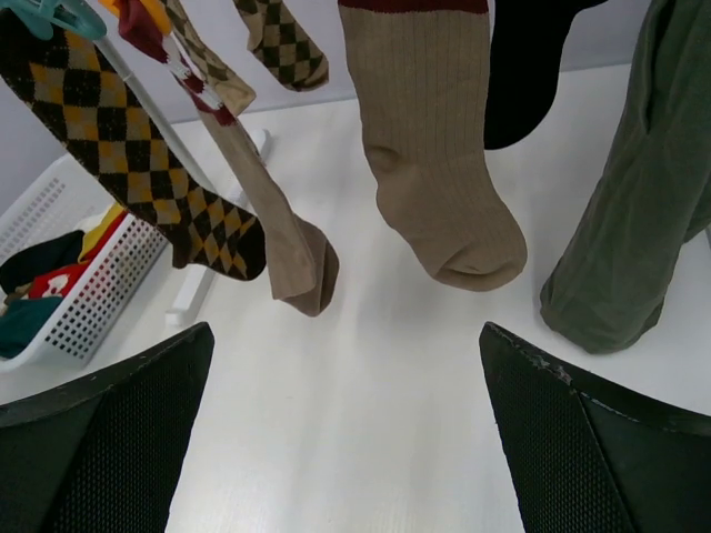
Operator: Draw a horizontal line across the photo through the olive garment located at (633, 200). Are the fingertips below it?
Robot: Yes.
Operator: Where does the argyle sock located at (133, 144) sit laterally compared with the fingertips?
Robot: The lateral move that lines the hand up with the argyle sock located at (133, 144) is 16.4 cm left.
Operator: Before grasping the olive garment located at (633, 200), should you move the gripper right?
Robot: yes
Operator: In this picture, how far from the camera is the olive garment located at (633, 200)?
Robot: The camera depth at the olive garment located at (633, 200) is 26.2 cm.
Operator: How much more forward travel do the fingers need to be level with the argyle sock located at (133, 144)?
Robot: The approach-axis offset between the TCP and the argyle sock located at (133, 144) is 20.4 cm.
